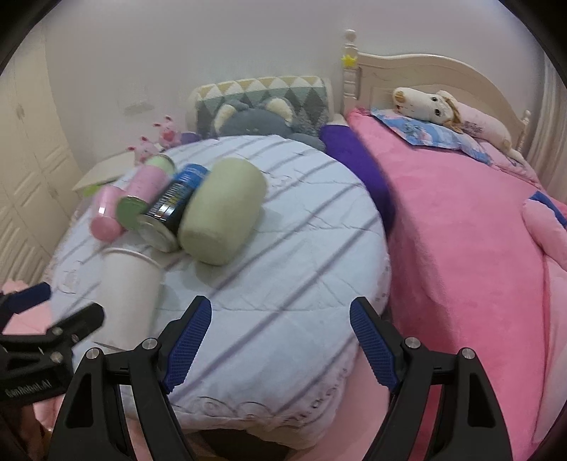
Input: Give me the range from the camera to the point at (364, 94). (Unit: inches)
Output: 37 inches.
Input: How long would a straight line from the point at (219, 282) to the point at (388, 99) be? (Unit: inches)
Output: 50 inches.
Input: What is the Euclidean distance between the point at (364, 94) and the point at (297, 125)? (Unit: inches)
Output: 19 inches.
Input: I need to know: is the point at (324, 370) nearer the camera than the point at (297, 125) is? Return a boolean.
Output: True
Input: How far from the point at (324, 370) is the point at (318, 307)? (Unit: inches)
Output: 2 inches.
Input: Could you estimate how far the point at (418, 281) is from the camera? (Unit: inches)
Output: 17 inches.
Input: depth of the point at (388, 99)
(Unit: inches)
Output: 36 inches.
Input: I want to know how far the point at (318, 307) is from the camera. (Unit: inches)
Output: 7 inches.
